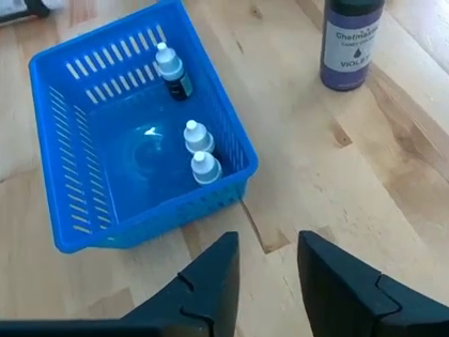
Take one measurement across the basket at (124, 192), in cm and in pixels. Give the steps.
True size ~ 11.3 cm
Edges: (42, 168), (224, 91)
Size in the image = sqrt((224 - 42)**2 + (168 - 91)**2) = 198 px
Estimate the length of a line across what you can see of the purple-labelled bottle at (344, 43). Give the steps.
True size ~ 3.2 cm
Edges: (322, 42), (372, 46)
Size in the image = sqrt((372 - 322)**2 + (46 - 42)**2) = 50 px
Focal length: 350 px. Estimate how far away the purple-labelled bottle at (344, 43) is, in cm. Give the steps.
Depth = focal length * true size / size in the image = 350 * 3.2 / 50 = 22.4 cm
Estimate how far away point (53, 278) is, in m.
0.23
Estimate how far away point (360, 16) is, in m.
0.20
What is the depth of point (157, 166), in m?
0.25
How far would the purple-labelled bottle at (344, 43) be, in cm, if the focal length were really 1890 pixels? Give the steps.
Depth = focal length * true size / size in the image = 1890 * 3.2 / 50 = 121.0 cm
